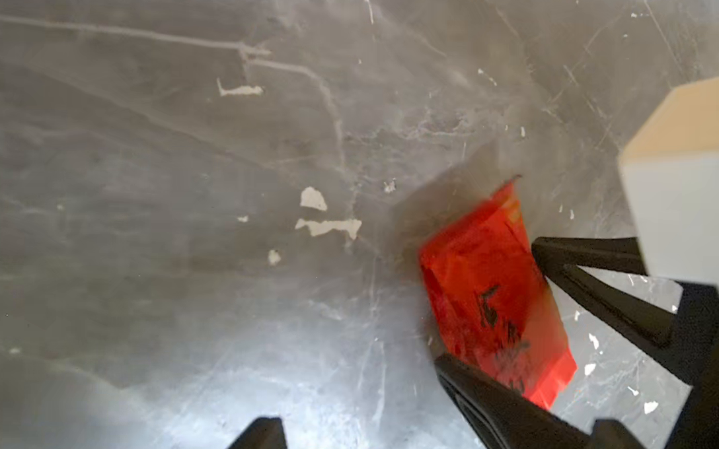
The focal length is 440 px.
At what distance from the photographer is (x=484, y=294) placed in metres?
0.169

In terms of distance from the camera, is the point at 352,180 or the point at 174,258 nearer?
the point at 174,258

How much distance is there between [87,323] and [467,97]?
5.87 inches

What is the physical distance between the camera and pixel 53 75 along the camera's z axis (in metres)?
0.123

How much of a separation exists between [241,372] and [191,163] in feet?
0.201

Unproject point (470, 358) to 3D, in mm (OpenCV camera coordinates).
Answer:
(44, 48, 170)

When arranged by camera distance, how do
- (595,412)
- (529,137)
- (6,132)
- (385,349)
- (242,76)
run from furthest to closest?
(595,412), (529,137), (385,349), (242,76), (6,132)

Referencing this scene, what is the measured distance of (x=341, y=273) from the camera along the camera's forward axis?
160mm

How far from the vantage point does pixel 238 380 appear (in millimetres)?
146

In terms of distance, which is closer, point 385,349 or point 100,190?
point 100,190

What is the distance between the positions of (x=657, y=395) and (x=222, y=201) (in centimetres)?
27.8

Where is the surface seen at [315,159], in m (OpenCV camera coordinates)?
(-0.014, -0.021, 0.155)

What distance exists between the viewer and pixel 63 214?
4.94 inches

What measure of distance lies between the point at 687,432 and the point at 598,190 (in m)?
0.153

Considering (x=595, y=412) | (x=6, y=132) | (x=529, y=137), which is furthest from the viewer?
(x=595, y=412)

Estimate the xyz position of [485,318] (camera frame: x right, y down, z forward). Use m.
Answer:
(0.050, 0.034, 0.169)

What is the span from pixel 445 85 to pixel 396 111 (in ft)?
0.090

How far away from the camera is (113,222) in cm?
13.0

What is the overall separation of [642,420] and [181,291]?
0.869 ft

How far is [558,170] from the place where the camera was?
213 mm

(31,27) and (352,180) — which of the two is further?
(352,180)

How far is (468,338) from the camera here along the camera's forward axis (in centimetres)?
16.8

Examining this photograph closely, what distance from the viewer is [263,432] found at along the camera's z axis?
0.100 m
